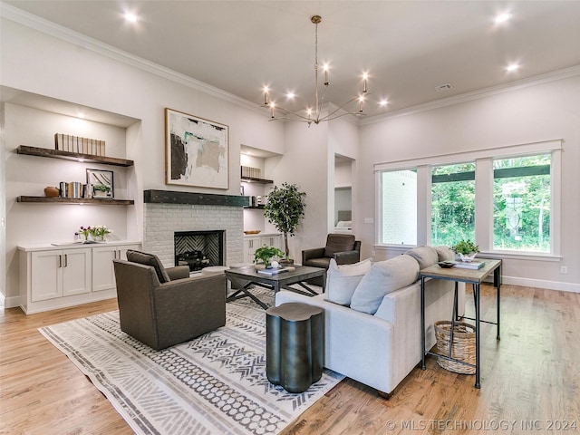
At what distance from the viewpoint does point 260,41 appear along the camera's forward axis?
397 cm

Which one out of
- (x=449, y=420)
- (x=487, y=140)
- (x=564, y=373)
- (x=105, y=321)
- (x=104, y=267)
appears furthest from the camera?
(x=487, y=140)

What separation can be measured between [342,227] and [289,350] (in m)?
5.63

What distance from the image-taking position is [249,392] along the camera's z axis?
202cm

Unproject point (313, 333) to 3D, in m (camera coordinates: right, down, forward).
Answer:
(0.16, 0.82, 2.07)

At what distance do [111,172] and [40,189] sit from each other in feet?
3.19

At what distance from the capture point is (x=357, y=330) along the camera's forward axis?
6.70 ft

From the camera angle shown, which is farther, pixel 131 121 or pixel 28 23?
pixel 131 121

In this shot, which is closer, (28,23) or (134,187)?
(28,23)

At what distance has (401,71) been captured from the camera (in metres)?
4.75

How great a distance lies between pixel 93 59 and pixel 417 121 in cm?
587

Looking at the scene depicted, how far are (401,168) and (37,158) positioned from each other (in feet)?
21.1

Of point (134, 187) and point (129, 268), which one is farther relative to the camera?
point (134, 187)

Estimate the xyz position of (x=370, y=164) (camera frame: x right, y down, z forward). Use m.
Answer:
(1.89, -1.25, 6.91)

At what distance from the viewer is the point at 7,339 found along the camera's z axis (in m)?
2.96

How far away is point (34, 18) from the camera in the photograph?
3.50 m

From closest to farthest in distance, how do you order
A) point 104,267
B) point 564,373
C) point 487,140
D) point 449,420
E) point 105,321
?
1. point 449,420
2. point 564,373
3. point 105,321
4. point 104,267
5. point 487,140

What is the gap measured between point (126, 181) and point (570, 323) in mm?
6451

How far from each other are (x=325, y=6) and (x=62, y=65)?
11.2 feet

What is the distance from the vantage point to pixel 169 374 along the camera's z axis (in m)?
2.26

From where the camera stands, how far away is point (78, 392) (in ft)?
6.76

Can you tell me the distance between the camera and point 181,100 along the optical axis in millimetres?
5062

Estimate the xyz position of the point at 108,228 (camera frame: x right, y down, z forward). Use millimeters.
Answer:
(-2952, 184, 4750)
